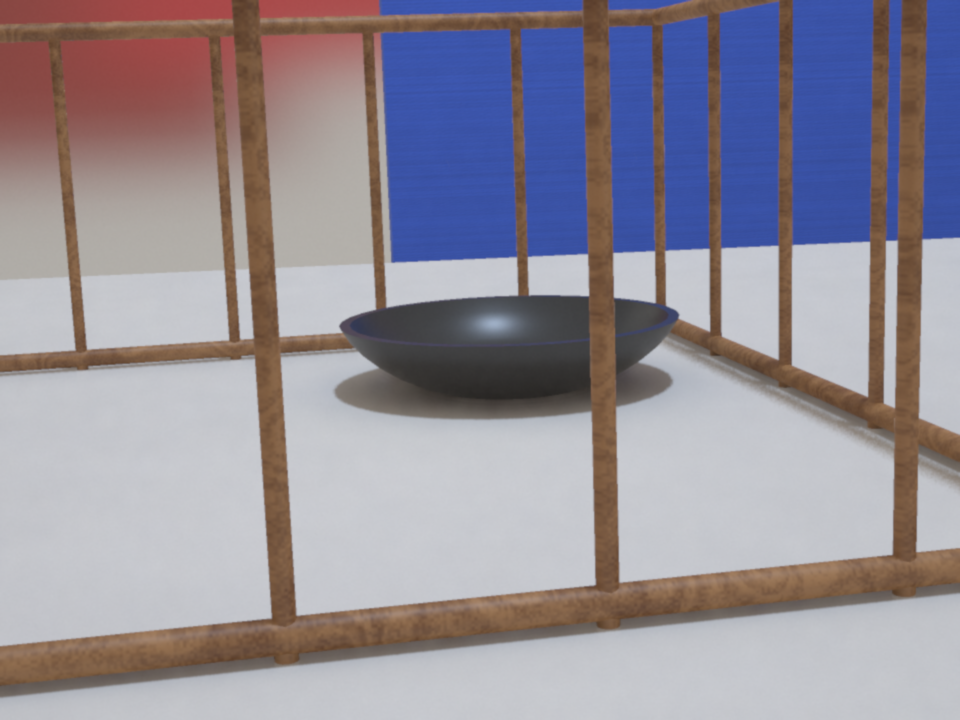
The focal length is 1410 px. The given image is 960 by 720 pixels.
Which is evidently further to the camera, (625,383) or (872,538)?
(625,383)

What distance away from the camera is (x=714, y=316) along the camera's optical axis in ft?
1.413

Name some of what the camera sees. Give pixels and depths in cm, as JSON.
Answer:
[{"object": "bowl", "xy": [502, 326], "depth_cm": 43.7}]

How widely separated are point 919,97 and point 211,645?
0.424ft

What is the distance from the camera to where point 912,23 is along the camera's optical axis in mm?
205

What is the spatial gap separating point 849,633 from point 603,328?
2.26 inches

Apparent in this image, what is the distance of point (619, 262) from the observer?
69.7 cm

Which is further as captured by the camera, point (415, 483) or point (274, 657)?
point (415, 483)

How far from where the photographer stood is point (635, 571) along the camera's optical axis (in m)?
0.237

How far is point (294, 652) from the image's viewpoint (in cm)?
20.2

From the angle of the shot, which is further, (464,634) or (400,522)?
(400,522)

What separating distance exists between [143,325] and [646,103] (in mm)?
842

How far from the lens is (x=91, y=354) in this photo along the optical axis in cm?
44.7

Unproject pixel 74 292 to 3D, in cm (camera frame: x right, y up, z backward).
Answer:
(-12.8, 2.1, -44.3)

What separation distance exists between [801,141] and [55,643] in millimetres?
1205

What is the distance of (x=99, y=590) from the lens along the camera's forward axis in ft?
0.777

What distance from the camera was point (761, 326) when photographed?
486 mm

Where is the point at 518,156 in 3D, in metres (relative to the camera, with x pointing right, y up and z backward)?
(0.013, 0.067, -0.464)
